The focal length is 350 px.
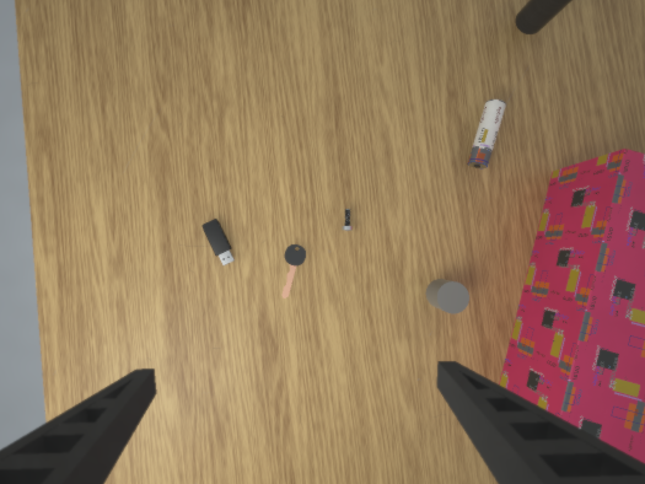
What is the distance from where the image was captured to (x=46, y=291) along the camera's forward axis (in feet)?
1.12

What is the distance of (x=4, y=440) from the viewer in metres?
1.13

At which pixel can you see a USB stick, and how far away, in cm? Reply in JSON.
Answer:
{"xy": [218, 241], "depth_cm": 34.4}

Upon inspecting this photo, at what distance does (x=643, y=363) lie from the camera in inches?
11.22

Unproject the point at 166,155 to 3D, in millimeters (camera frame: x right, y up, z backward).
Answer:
(-162, 90, -350)

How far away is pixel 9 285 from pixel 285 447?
1309 mm

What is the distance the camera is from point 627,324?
28.5cm

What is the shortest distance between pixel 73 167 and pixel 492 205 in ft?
1.42

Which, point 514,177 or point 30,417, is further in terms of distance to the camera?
point 30,417

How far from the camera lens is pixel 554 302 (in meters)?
0.32

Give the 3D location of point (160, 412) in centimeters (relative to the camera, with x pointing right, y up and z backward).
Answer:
(-16.4, -17.1, -34.5)

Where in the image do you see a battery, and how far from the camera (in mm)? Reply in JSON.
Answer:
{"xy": [487, 133], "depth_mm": 349}

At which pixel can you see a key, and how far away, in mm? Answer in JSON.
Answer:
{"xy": [294, 262], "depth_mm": 351}

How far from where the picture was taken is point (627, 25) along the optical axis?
0.38 metres

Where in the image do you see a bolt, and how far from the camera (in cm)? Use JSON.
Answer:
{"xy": [347, 221], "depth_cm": 35.0}

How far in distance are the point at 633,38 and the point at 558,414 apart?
0.38 meters

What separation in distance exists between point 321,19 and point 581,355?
383 mm

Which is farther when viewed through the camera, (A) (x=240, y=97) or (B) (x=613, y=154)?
(A) (x=240, y=97)

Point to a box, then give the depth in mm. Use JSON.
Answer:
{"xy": [612, 307], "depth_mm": 285}

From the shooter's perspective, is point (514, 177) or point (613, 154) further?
point (514, 177)

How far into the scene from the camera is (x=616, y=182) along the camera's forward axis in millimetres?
288

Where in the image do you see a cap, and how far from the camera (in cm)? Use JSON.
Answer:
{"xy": [447, 295], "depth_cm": 33.1}

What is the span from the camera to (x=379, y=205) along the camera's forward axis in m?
0.36
